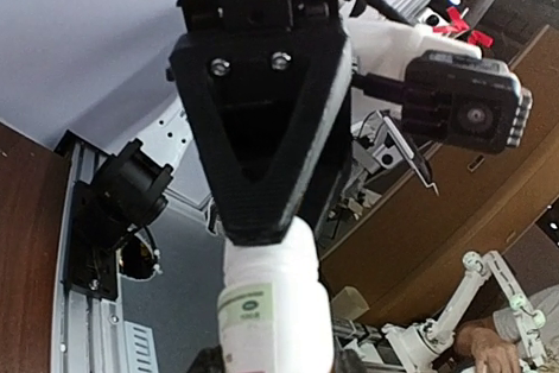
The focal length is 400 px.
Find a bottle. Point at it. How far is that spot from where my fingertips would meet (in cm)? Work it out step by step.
Where the fingertips would meet: pixel (277, 369), depth ≈ 9.3 cm
Bottle: pixel (274, 310), depth ≈ 8.6 cm
Ahead = object depth − fingertip depth = 8.6 − 9.3 = -0.7 cm
Right of the fingertips ≈ -0.1 cm
Down from the fingertips ≈ -1.9 cm
Distance = √(ahead² + right² + down²) = √((-0.7)² + (-0.1)² + (-1.9)²) = 2.0 cm
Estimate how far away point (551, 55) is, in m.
2.376
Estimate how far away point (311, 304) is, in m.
0.091
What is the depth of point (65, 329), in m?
0.356
